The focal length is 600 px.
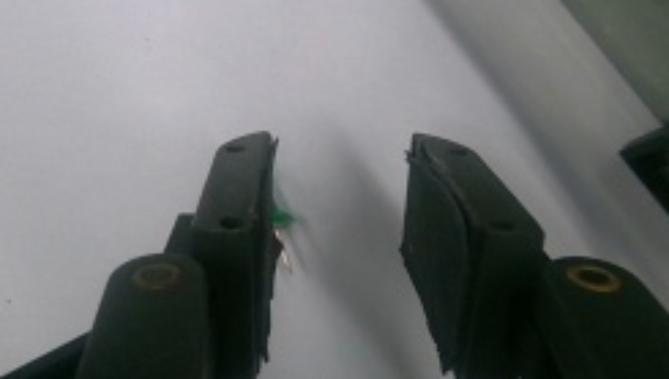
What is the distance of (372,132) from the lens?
12.6cm

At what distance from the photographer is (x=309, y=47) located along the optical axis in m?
0.128

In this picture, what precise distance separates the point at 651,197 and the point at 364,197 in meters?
0.056

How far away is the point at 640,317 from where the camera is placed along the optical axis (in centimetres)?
6.3

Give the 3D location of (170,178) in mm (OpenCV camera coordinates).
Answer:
(-36, -2, 130)

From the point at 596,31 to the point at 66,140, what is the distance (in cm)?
11.7

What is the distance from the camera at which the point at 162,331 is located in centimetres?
6.2

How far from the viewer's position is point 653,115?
121 millimetres

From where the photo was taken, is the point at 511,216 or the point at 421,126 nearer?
the point at 511,216

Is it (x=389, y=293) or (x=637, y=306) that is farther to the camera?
(x=389, y=293)

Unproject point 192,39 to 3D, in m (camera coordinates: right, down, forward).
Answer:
(-0.032, -0.034, 0.130)

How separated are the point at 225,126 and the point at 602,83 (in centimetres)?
7.8

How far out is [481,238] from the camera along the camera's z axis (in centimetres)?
7.2

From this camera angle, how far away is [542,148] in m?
0.123

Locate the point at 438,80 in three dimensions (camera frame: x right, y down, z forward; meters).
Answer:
(0.021, -0.023, 0.125)

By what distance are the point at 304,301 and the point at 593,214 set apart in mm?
61

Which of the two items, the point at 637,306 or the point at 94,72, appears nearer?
the point at 637,306

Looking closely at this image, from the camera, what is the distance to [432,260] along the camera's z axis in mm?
87

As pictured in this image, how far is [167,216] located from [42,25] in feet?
0.181

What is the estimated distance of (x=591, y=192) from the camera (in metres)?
0.122

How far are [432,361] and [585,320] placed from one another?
6.5 cm
